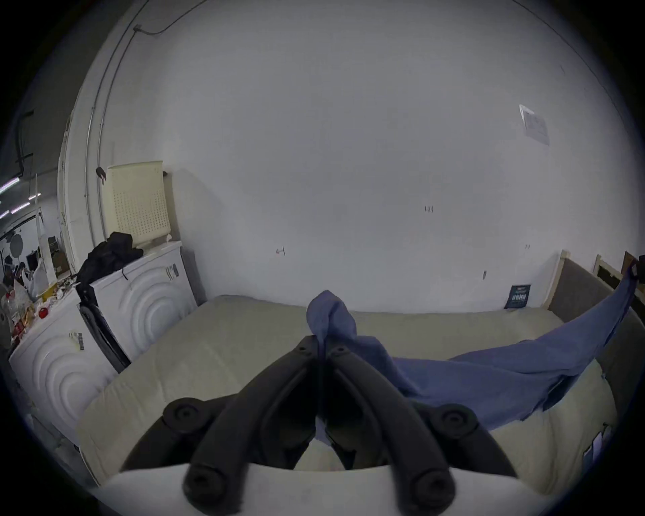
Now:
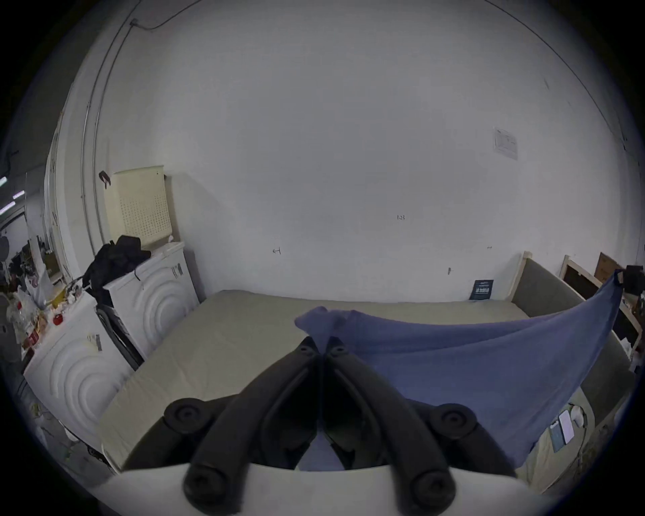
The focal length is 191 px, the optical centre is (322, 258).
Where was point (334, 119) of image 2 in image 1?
[342, 96]
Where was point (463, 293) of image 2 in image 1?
[498, 301]
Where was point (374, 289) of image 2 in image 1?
[396, 297]
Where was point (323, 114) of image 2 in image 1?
[329, 91]
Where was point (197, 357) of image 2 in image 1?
[180, 369]
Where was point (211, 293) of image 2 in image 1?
[211, 297]
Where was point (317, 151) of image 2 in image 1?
[324, 132]
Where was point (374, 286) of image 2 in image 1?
[396, 294]
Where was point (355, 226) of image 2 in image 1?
[372, 220]
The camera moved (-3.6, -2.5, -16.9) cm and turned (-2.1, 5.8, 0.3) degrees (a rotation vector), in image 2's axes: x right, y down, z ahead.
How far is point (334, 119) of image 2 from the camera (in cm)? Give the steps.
Match in image 1: (342, 96)
Lens distortion: too large to triangulate
Depth ≈ 72.5 cm
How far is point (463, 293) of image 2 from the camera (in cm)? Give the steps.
Match in image 1: (498, 301)
Lens distortion: too large to triangulate
Depth ≈ 97.1 cm
